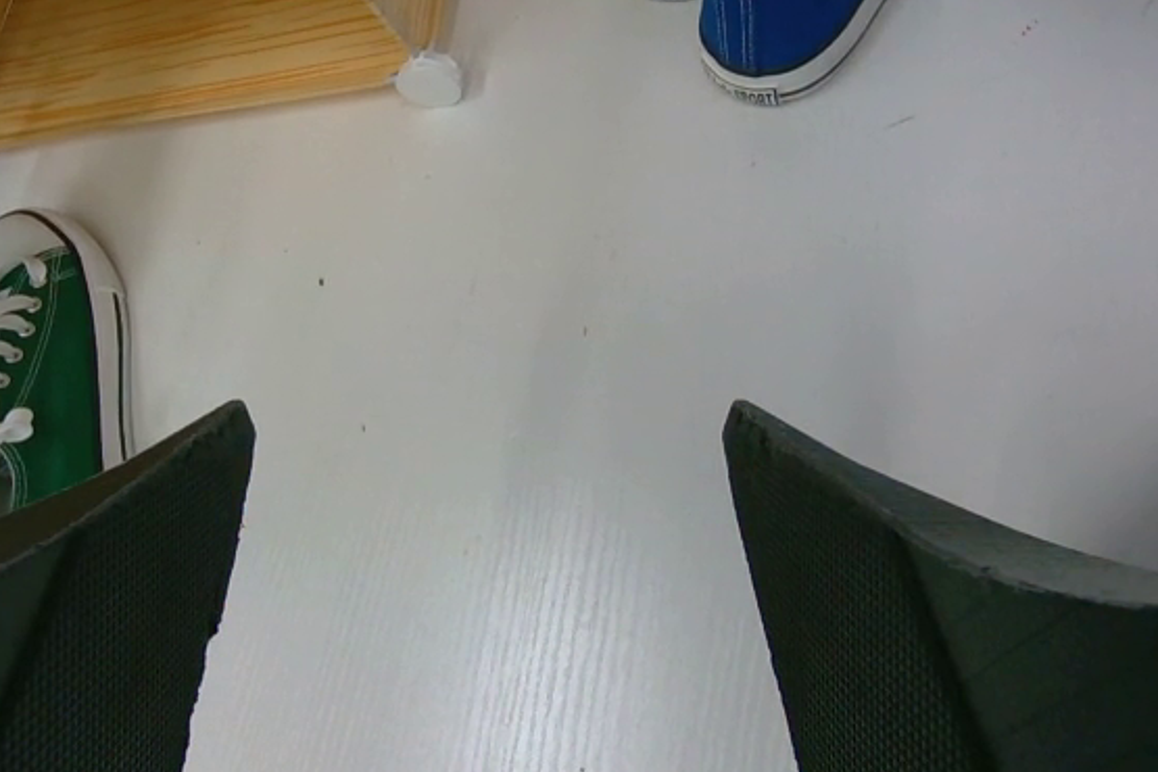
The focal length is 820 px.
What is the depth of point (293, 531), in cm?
39.9
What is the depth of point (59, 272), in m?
0.483
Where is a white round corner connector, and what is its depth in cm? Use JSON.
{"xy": [430, 82], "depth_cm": 43.7}
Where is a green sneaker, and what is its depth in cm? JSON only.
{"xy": [32, 405], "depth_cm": 42.8}
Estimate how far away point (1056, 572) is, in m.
0.072
